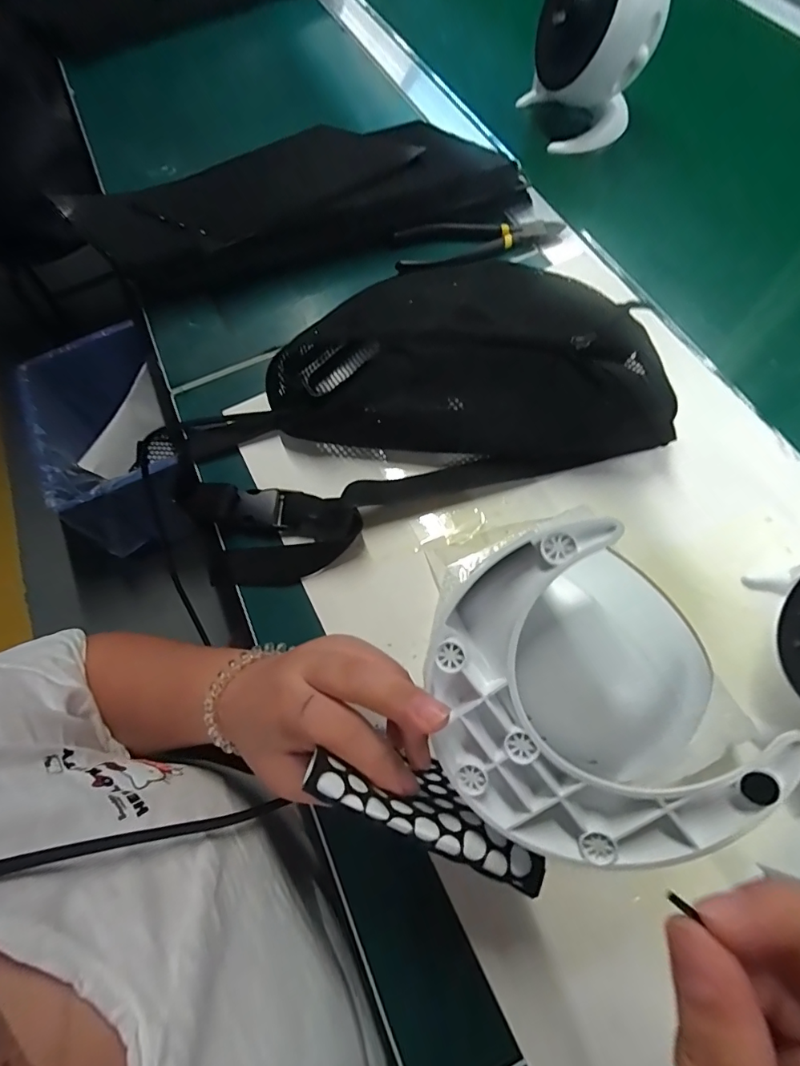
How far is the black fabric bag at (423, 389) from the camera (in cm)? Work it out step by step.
Edges: (174, 498), (639, 324)
Physical span across the line of sight ≈ 36.3 cm
Span in pixels = √((639 − 174)² + (498 − 324)²) = 496 px
Focal length ≈ 470 px
Distance = focal length × physical span ÷ span in pixels = 470 × 36.3 ÷ 496 = 34.4 cm
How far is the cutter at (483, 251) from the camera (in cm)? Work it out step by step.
Edges: (395, 263), (558, 240)
Physical span across the line of sight ≈ 14.9 cm
Span in pixels = √((558 − 395)² + (263 − 240)²) = 165 px
Distance = focal length × physical span ÷ span in pixels = 470 × 14.9 ÷ 165 = 42.4 cm
